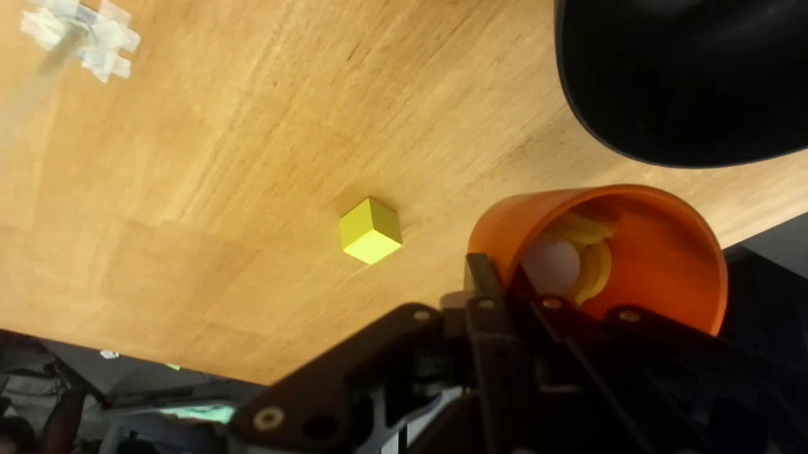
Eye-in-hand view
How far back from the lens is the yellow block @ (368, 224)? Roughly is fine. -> 33 centimetres
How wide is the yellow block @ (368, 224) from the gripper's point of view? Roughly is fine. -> 5 centimetres
